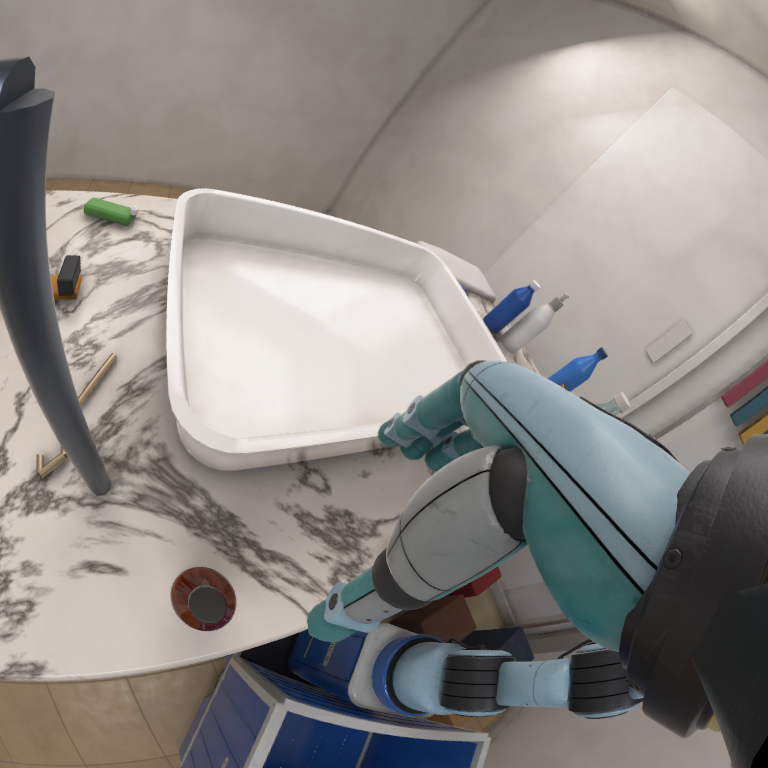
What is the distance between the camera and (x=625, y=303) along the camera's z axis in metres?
1.083

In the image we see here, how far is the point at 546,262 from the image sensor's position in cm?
134.0

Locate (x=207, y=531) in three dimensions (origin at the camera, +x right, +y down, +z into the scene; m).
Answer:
(-0.187, 0.156, 0.304)

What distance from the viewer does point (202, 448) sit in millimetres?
293

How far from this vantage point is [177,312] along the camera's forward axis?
1.037ft

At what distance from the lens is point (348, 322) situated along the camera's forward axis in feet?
2.004

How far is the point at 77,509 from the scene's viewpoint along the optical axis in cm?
22.7

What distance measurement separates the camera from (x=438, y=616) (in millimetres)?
1088

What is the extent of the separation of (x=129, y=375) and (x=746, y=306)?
166.1 centimetres

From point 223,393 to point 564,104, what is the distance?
1930 millimetres

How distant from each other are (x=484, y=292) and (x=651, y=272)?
718mm

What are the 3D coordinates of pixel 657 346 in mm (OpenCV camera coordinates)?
(1028, -141, 985)

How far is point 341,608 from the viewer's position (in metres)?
0.118

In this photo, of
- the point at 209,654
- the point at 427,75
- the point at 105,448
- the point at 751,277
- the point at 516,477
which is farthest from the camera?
the point at 427,75

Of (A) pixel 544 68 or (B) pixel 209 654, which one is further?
(A) pixel 544 68

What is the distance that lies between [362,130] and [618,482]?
2.895 metres

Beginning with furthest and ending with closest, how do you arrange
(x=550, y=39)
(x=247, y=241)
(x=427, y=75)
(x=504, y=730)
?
(x=427, y=75) → (x=550, y=39) → (x=504, y=730) → (x=247, y=241)

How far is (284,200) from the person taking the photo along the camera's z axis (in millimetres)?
2483

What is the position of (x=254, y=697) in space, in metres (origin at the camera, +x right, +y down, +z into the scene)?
(-0.263, 0.636, 0.445)

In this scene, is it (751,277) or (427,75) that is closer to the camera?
(751,277)

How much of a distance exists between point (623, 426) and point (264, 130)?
2718 mm

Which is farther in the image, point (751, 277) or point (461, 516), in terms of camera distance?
point (751, 277)

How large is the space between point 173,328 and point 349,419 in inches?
10.78
